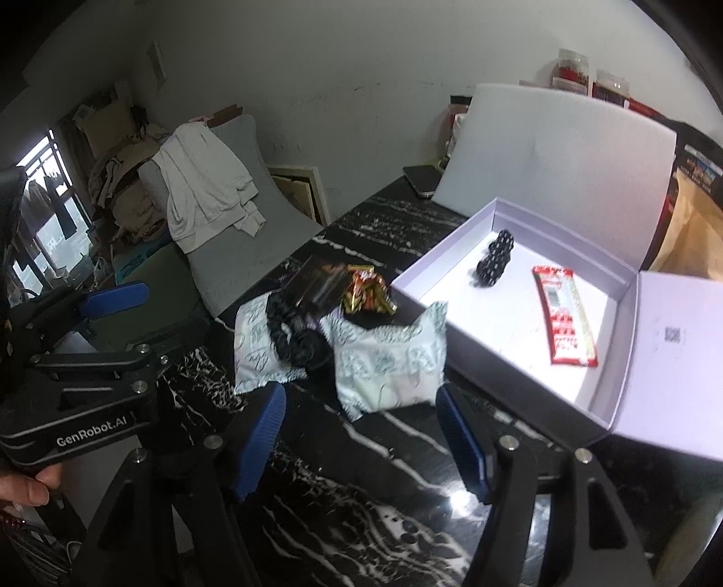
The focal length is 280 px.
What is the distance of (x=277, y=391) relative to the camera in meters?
0.107

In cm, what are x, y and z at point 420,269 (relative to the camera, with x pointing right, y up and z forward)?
(5.9, 4.1, 26.5)

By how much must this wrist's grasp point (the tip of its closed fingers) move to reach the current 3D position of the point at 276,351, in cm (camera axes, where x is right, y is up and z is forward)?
(-6.9, 0.4, 9.1)

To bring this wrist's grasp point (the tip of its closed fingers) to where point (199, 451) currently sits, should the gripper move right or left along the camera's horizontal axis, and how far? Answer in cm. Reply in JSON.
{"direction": "left", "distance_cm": 4.9}

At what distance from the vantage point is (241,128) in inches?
29.58

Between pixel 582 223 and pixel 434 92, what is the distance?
44.2 cm

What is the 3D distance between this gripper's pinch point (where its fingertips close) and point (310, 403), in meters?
0.129

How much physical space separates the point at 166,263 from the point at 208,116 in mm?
878

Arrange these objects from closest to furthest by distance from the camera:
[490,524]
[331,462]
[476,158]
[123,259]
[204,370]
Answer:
[490,524] < [331,462] < [204,370] < [476,158] < [123,259]

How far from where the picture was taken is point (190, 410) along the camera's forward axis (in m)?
0.248

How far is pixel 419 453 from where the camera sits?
0.198 m

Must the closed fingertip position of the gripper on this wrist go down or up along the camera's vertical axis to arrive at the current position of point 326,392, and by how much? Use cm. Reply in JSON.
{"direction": "down", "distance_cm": 3.8}

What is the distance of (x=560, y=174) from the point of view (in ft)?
0.841

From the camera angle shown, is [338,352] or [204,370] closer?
[338,352]

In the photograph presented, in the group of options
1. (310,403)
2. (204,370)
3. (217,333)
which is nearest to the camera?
(310,403)

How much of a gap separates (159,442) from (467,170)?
0.558 metres

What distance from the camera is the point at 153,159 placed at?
0.603m

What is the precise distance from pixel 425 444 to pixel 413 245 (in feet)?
0.849

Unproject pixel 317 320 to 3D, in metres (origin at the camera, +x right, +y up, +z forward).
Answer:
(-0.036, -0.008, 0.239)

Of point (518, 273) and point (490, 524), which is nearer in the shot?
point (490, 524)

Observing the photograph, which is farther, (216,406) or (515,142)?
(515,142)

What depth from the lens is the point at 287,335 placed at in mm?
229

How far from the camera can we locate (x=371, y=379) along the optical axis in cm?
20.7

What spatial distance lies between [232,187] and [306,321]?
783 millimetres

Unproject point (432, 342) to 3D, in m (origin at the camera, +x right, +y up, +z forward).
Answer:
(0.053, -0.023, 0.198)

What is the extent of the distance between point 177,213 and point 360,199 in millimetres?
591

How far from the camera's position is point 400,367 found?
19.8 cm
